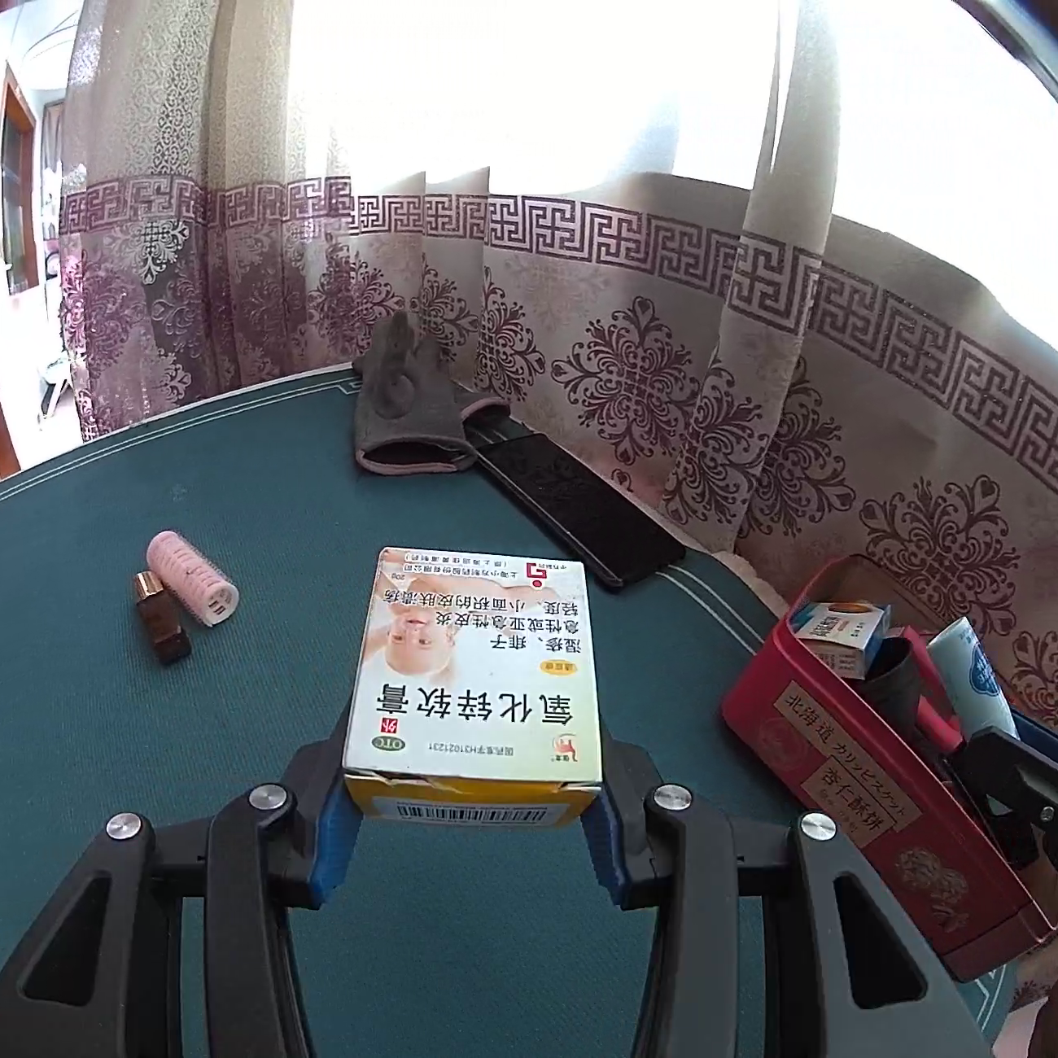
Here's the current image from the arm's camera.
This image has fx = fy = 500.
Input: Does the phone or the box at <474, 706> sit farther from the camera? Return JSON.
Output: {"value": "phone"}
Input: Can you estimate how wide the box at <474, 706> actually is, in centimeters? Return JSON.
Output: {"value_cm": 4.4}
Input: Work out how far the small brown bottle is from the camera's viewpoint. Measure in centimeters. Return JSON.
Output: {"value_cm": 22.6}
